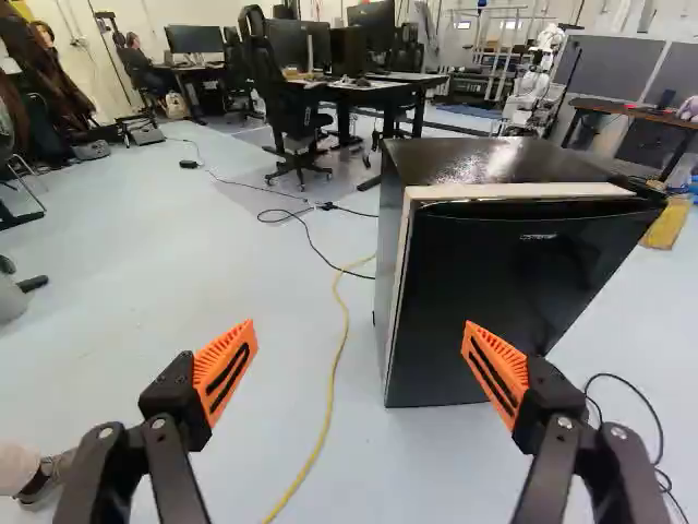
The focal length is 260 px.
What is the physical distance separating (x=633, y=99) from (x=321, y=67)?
10.059 ft

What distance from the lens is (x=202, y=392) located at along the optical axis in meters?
0.120

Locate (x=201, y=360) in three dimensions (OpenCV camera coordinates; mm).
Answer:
(-83, 46, 136)

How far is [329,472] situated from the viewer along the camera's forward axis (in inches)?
31.41

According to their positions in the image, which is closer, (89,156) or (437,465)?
(437,465)

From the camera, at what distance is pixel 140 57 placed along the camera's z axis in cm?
430.6

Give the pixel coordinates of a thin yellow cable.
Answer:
(328, 405)

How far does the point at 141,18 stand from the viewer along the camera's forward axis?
4.069 metres

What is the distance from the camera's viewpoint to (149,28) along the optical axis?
4.198 m

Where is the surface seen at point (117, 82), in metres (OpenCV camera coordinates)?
(-4.564, -3.584, 4.698)

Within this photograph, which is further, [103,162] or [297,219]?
[103,162]

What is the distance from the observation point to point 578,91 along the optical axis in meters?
2.621

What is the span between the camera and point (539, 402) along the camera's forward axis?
110mm

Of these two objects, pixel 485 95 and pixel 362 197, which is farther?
pixel 485 95

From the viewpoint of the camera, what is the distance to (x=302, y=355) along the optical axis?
110.7 centimetres

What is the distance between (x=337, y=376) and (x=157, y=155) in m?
3.794

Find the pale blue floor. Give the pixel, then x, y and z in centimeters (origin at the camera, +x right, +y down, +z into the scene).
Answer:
[241,274], at (-68.6, 0.9, 150.7)

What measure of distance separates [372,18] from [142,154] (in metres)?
3.155

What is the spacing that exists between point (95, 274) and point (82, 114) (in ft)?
11.033
